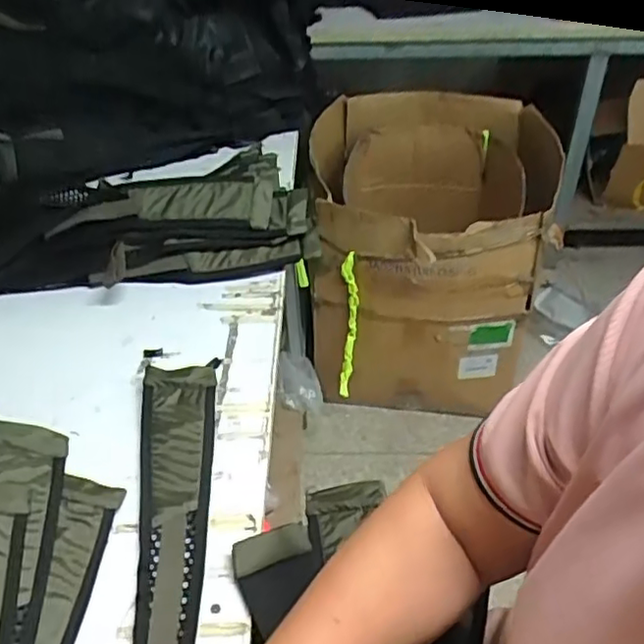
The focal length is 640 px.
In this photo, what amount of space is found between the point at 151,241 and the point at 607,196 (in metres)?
1.542

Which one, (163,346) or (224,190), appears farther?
(224,190)

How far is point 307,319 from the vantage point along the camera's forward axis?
4.651ft

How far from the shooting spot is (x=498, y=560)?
0.420m

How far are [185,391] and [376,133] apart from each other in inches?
47.05

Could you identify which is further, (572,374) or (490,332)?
(490,332)

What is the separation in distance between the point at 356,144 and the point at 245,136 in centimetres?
60.9

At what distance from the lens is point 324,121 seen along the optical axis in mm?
1544

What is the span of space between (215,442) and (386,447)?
3.330ft

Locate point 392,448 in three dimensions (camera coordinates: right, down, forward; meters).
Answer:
(0.173, 0.311, 1.582)

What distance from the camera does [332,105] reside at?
162.8cm

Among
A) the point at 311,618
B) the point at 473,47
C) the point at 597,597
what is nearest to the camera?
the point at 597,597

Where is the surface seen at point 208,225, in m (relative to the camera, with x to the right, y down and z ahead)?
(-0.142, -0.121, 0.804)

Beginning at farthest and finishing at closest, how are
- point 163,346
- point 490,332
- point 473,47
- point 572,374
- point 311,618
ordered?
point 473,47, point 490,332, point 163,346, point 311,618, point 572,374

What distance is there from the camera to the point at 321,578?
408 millimetres

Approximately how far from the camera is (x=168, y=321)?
0.756 meters

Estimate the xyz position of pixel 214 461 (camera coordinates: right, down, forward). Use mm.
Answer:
(-101, 132, 605)

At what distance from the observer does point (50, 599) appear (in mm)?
502

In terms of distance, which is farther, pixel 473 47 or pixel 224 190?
pixel 473 47

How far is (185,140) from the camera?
107.4 cm

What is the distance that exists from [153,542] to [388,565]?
23.4 cm

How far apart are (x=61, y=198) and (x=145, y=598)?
1.755 ft

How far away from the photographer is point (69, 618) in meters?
0.499
